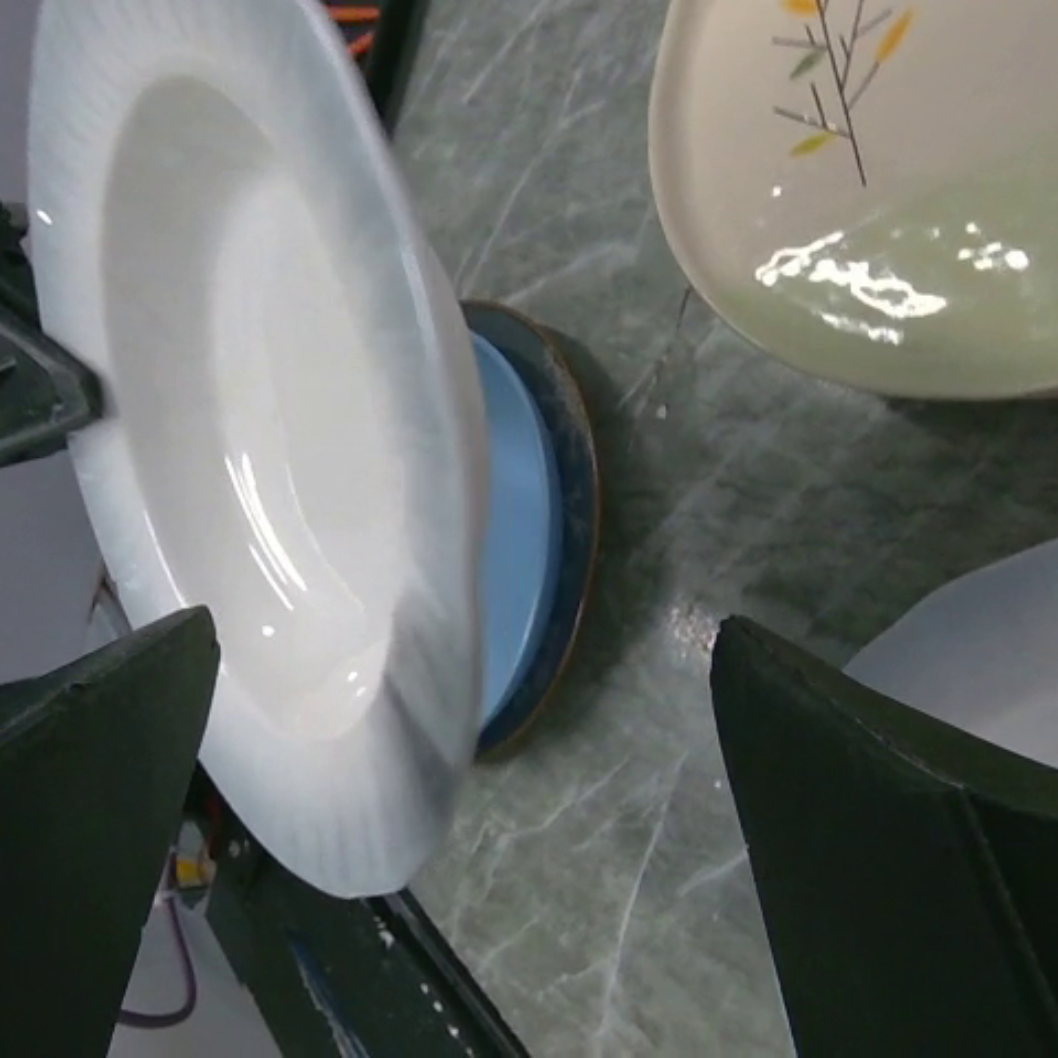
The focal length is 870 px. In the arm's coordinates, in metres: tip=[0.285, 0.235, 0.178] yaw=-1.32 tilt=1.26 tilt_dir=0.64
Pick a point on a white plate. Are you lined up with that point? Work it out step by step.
White plate: at (1041, 651)
Spot straight below the gripper: (457, 632)
Error right in the image ≈ 0.051 m
Error up in the image ≈ -0.002 m
Image right, in the arm's axes = (cos(yaw), sin(yaw)) = (cos(-1.32), sin(-1.32)) = (0.248, -0.969)
Image up, in the arm's axes = (-sin(yaw), cos(yaw)) = (0.969, 0.248)
Move = error right × image right + error up × image up = 0.051 × (0.248, -0.969) + (-0.002) × (0.969, 0.248) = (0.011, -0.050) m
New position = tip + move = (0.285, 0.235) + (0.011, -0.050) = (0.296, 0.185) m
Distance to move = √(0.011² + (-0.050)²) = 0.051 m
Lined up (within 0.02 m)? 0.051 ≥ 0.02, so no
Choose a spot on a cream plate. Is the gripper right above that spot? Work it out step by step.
Cream plate: at (283, 468)
Spot straight below the gripper: (457, 632)
Error right in the image ≈ -0.084 m
Error up in the image ≈ 0.047 m
Image right, in the arm's axes = (cos(yaw), sin(yaw)) = (cos(-1.32), sin(-1.32)) = (0.248, -0.969)
Image up, in the arm's axes = (-sin(yaw), cos(yaw)) = (0.969, 0.248)
Move = error right × image right + error up × image up = -0.084 × (0.248, -0.969) + 0.047 × (0.969, 0.248) = (0.025, 0.093) m
New position = tip + move = (0.285, 0.235) + (0.025, 0.093) = (0.310, 0.328) m
Distance to move = √(0.025² + 0.093²) = 0.096 m
Lined up (within 0.02 m)? 0.096 ≥ 0.02, so no
